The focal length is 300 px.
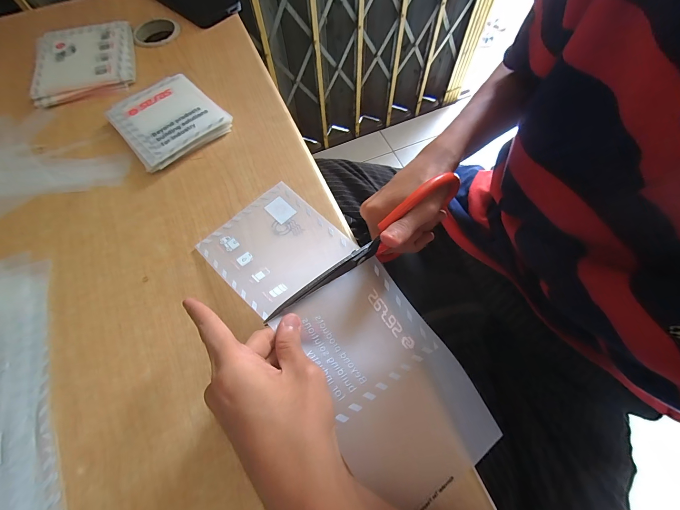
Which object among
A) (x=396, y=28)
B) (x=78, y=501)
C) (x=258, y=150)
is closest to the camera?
(x=78, y=501)

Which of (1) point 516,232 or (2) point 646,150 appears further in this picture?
(1) point 516,232

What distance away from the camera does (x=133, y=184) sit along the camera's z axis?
0.319 meters

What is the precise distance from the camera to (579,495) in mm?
334

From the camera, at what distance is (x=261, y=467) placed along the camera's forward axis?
0.152 metres

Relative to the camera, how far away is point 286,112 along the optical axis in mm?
360

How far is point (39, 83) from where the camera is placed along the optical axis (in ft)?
1.208

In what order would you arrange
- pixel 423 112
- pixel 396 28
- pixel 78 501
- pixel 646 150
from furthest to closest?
1. pixel 423 112
2. pixel 396 28
3. pixel 78 501
4. pixel 646 150

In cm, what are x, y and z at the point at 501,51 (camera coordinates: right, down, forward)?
(93.2, -117.1, 171.1)

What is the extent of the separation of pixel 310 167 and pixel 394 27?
38.61 inches

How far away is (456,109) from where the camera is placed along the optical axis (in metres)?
1.432

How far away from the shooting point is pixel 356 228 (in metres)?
0.503

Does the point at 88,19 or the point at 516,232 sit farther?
the point at 88,19

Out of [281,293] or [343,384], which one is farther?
[281,293]

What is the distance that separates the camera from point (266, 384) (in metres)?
0.169

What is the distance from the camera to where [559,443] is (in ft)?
1.155

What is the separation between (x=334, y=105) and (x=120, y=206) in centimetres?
112.0

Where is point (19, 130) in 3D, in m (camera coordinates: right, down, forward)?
(-0.376, -0.146, 0.348)

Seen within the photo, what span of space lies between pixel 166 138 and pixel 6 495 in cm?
32.0

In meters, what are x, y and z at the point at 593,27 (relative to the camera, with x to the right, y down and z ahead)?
(0.159, -0.142, 0.186)

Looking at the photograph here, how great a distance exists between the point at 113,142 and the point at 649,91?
18.60 inches

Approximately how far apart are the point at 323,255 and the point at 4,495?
28.0 cm

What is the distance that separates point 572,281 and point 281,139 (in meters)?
0.334
